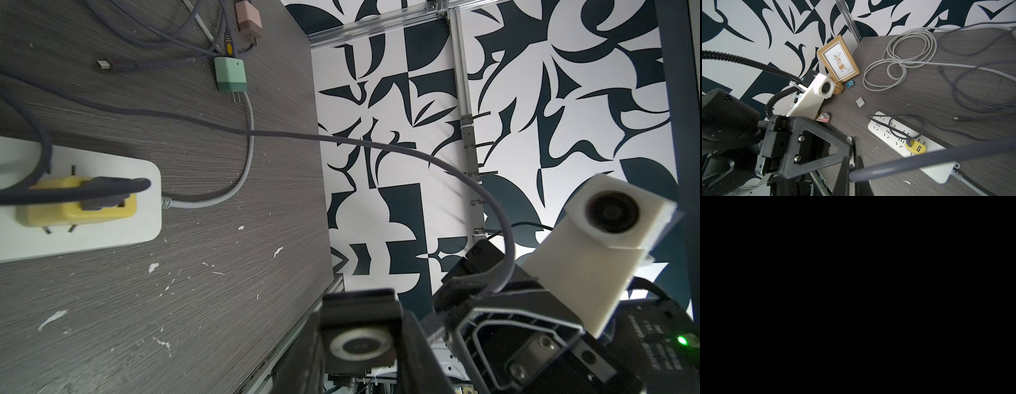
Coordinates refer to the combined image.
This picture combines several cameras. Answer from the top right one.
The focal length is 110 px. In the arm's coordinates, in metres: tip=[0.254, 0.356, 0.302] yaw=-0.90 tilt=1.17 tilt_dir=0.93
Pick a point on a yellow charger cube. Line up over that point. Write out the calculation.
Yellow charger cube: pixel (915, 148)
Going straight down, the gripper lands at: (854, 161)
Gap right in the image ≈ 0.039 m
Gap up in the image ≈ 0.051 m
Image right, in the arm's axes = (cos(yaw), sin(yaw)) = (cos(-0.90), sin(-0.90)) = (0.622, -0.783)
Image up, in the arm's axes = (-sin(yaw), cos(yaw)) = (0.783, 0.622)
Move = gap right × image right + gap up × image up = 0.039 × (0.622, -0.783) + 0.051 × (0.783, 0.622) = (0.064, 0.001) m
Target = tip + move = (0.254, 0.356) + (0.064, 0.001) = (0.318, 0.357) m
Length of the move = √(0.064² + 0.001²) = 0.064 m
Lined up before the move (within 0.02 m)? 0.064 ≥ 0.02, so no
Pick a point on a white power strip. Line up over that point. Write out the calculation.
White power strip: pixel (882, 129)
Going straight down, the gripper lands at: (854, 161)
Gap right in the image ≈ -0.043 m, after correcting for the viewing angle (in raw pixels, the point is right of the landing spot)
Gap up in the image ≈ 0.122 m
Image right, in the arm's axes = (cos(yaw), sin(yaw)) = (cos(-0.90), sin(-0.90)) = (0.622, -0.783)
Image up, in the arm's axes = (-sin(yaw), cos(yaw)) = (0.783, 0.622)
Move = gap right × image right + gap up × image up = -0.043 × (0.622, -0.783) + 0.122 × (0.783, 0.622) = (0.069, 0.110) m
Target = tip + move = (0.254, 0.356) + (0.069, 0.110) = (0.323, 0.466) m
Length of the move = √(0.069² + 0.110²) = 0.130 m
Lined up before the move (within 0.02 m)? 0.130 ≥ 0.02, so no
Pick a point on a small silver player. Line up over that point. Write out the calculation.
Small silver player: pixel (860, 102)
Going straight down, the gripper lands at: (854, 161)
Gap right in the image ≈ -0.126 m, after correcting for the viewing angle (in raw pixels, the point is right of the landing spot)
Gap up in the image ≈ 0.257 m
Image right, in the arm's axes = (cos(yaw), sin(yaw)) = (cos(-0.90), sin(-0.90)) = (0.622, -0.783)
Image up, in the arm's axes = (-sin(yaw), cos(yaw)) = (0.783, 0.622)
Move = gap right × image right + gap up × image up = -0.126 × (0.622, -0.783) + 0.257 × (0.783, 0.622) = (0.123, 0.259) m
Target = tip + move = (0.254, 0.356) + (0.123, 0.259) = (0.377, 0.615) m
Length of the move = √(0.123² + 0.259²) = 0.287 m
Lined up before the move (within 0.02 m)? 0.287 ≥ 0.02, so no
